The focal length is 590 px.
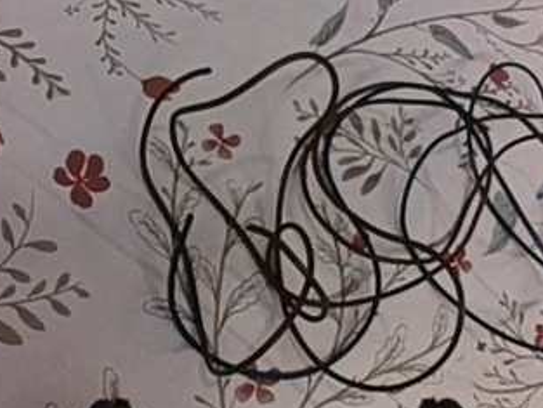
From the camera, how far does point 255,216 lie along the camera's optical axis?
0.605ft

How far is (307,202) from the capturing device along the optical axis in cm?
19.1

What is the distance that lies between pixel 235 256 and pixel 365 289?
0.044 metres

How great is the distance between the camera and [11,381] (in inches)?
5.83

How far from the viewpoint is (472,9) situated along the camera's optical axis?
0.802 feet

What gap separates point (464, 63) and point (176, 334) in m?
0.158

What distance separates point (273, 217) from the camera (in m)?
0.186

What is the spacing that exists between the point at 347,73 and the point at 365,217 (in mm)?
54

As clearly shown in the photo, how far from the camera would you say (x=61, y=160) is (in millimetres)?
169

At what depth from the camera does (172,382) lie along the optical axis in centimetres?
16.2

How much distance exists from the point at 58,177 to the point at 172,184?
3.5 centimetres

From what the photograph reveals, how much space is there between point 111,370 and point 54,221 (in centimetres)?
4.6

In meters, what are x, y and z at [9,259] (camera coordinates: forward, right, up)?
(0.157, -0.074, -0.017)

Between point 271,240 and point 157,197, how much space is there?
0.124 ft

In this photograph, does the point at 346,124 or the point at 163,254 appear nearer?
the point at 163,254

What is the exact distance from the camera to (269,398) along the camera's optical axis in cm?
17.0

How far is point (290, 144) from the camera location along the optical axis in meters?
0.195

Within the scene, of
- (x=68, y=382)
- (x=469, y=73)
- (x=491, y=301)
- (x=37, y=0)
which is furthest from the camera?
(x=469, y=73)

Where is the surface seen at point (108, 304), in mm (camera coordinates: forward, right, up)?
(163, -46, -29)

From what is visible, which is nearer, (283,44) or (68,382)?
(68,382)

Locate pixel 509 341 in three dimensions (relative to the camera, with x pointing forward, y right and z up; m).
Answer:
(0.200, 0.085, -0.051)

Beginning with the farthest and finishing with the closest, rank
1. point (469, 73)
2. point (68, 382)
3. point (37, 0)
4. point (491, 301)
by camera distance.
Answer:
point (469, 73) → point (491, 301) → point (37, 0) → point (68, 382)

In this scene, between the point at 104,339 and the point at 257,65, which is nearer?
the point at 104,339
